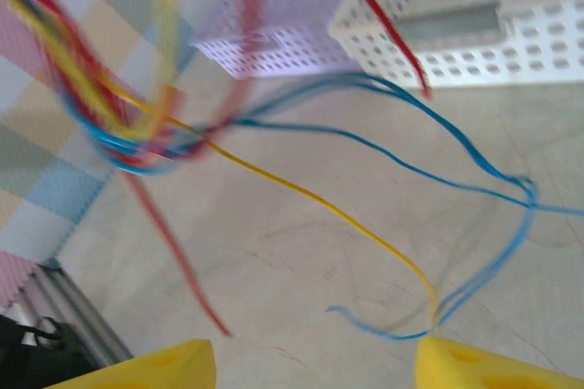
Query: Is the white basket at <544, 39> to the left or right of the lilac basket at <297, 46> in the image?
Result: Right
Query: Seen from the camera, does the lilac basket at <297, 46> have to move closer or farther to get over to the white basket at <544, 39>?
Result: Closer
